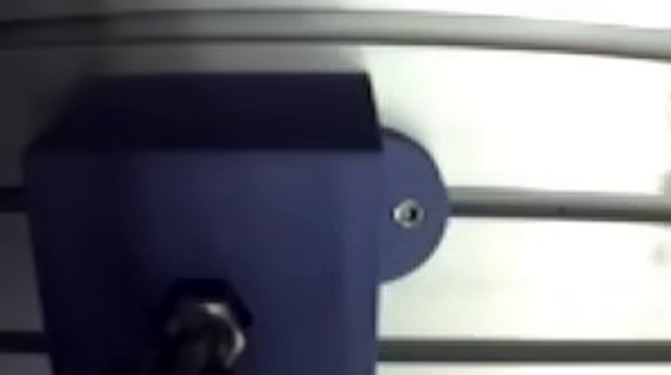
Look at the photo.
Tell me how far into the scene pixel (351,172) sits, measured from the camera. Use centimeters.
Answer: 17.2 cm
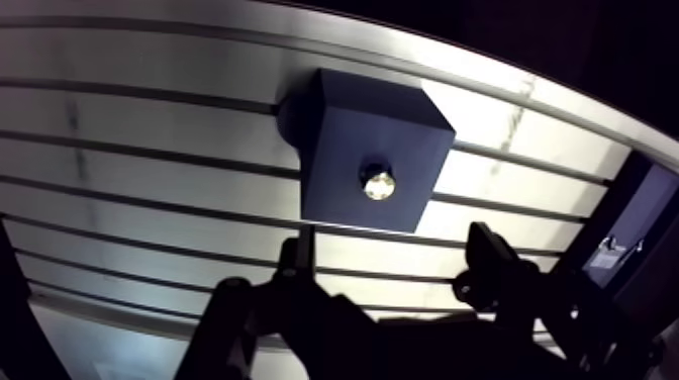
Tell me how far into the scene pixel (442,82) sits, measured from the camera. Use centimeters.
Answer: 26.2 cm
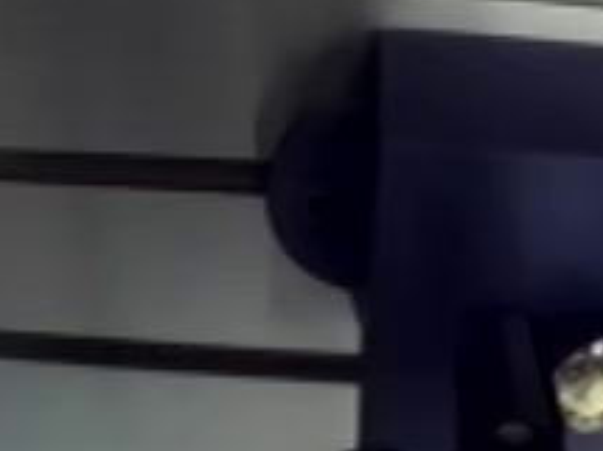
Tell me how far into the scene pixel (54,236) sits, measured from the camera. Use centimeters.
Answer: 25.6 cm
